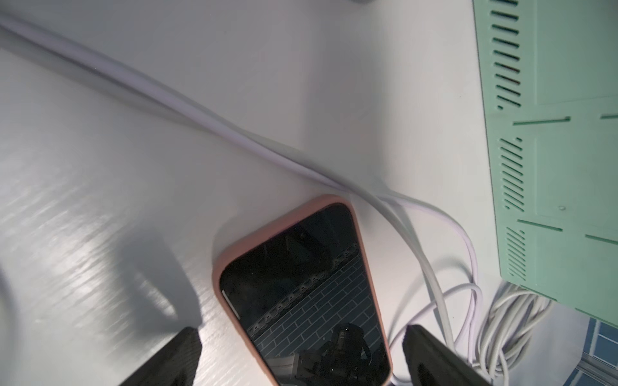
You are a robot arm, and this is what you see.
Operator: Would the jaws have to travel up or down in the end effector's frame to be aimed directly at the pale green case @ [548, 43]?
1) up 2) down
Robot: 1)
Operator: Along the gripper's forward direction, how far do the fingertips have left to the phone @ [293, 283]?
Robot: 1.8cm.
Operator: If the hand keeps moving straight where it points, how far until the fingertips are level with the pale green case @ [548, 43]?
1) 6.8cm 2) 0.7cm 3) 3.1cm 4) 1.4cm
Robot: 1)
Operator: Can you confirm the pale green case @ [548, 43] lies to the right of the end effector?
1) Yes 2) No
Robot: 1)
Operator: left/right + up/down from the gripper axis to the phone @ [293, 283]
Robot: Left by 0.5cm, up by 0.7cm.
